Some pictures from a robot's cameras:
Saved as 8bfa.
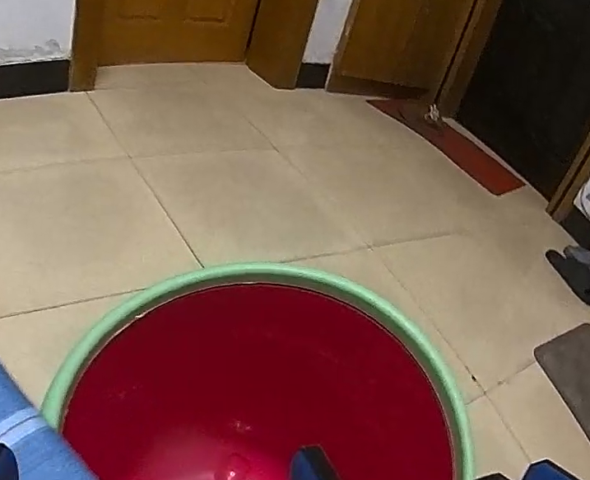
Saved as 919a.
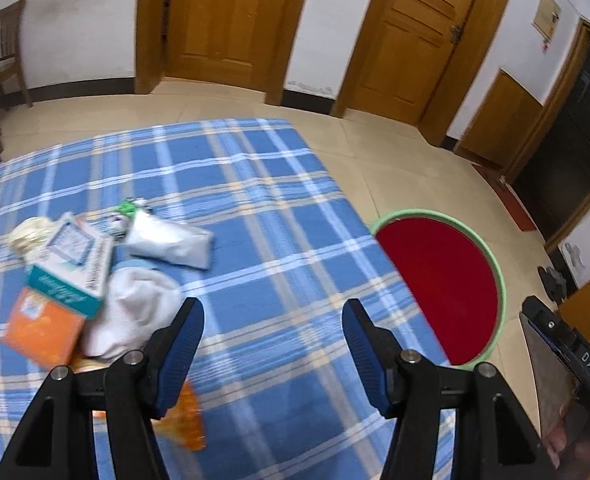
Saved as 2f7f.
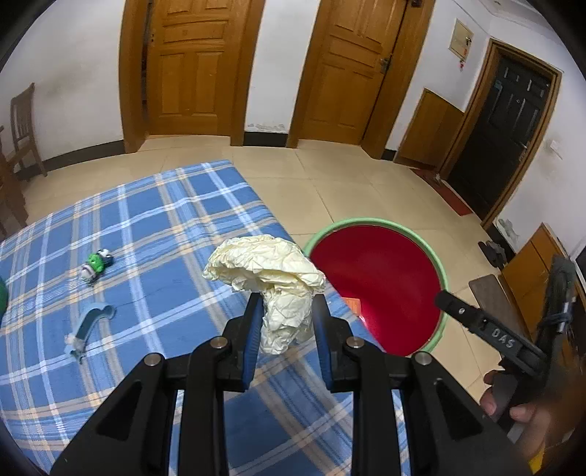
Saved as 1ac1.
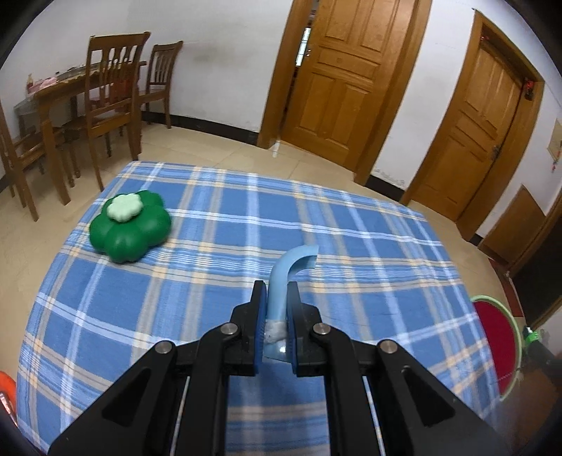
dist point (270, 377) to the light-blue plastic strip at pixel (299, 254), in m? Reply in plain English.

Around 0.10 metres.

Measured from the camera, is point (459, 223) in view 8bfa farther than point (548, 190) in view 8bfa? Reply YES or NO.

NO

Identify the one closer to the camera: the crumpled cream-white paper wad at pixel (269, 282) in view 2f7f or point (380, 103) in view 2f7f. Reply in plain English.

The crumpled cream-white paper wad at pixel (269, 282) in view 2f7f is closer.

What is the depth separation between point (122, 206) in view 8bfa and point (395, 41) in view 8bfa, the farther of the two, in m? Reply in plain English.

That's about 1.13 metres.

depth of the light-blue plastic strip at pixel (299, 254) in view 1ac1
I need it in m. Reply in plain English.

Roughly 0.13 metres.

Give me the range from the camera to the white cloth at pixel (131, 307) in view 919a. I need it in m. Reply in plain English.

0.14 metres from the camera.

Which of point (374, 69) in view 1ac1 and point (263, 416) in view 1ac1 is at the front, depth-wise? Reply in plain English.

The closer one is point (263, 416) in view 1ac1.

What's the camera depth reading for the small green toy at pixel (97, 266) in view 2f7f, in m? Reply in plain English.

Somewhere near 0.18 metres.

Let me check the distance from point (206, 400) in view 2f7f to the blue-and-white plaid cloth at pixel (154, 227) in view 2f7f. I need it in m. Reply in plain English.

Straight line: 0.25 metres.

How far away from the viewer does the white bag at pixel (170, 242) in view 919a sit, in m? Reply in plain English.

I'd estimate 0.20 metres.

